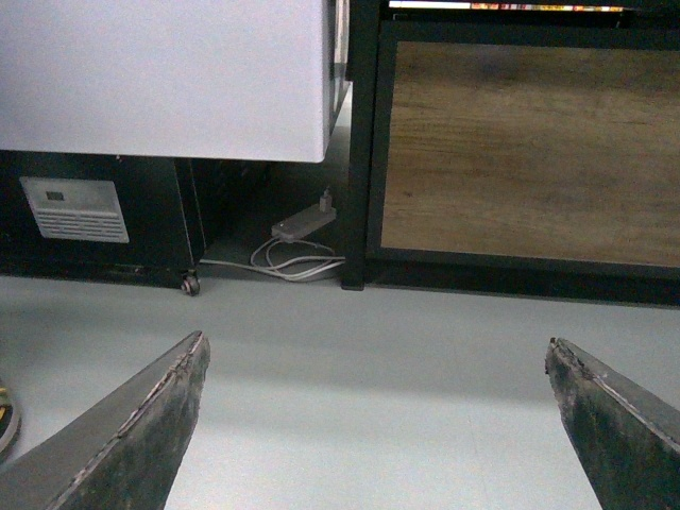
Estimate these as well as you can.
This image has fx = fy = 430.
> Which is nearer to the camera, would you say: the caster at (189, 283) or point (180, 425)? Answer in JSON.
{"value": "point (180, 425)"}
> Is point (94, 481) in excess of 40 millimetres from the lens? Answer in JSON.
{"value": true}
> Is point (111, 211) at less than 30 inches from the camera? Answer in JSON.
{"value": false}
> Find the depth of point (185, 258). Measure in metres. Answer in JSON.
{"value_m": 0.974}
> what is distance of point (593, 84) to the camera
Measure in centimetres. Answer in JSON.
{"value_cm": 74.2}
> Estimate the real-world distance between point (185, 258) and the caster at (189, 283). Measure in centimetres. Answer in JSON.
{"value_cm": 5.9}
